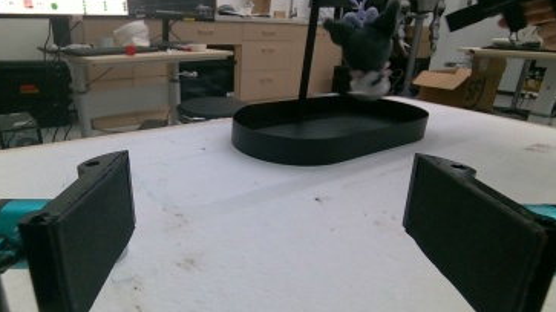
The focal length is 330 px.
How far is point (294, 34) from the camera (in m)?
3.138
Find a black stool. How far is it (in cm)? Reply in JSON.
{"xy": [202, 109], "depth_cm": 132.9}
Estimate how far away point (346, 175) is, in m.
0.326
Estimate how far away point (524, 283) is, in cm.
5.2
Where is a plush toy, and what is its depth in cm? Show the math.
Position in the image: (363, 32)
Edge pixels: (359, 10), (388, 89)
Span in the image = √((388 − 359)² + (89 − 10)²) = 84 px
True span ≈ 11.1 cm
Depth = focal length × true span ÷ span in the image = 330 × 11.1 ÷ 84 = 43.6 cm
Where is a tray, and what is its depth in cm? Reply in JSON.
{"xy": [296, 126], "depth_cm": 48.0}
